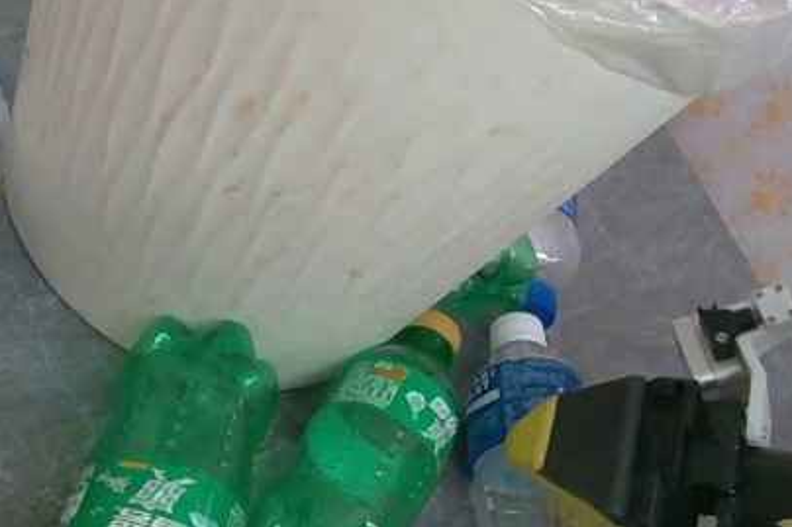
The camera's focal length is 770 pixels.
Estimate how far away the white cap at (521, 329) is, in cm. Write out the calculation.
Physical span ≈ 2.9 cm
Opposite edges: (491, 333), (543, 327)
Apparent span = √((543 − 491)² + (333 − 327)²) = 52 px
Distance from the camera = focal length × physical span / apparent span = 770 × 2.9 / 52 = 42.9 cm
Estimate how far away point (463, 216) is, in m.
0.261
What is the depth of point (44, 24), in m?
0.276
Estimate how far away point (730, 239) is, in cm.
75.6
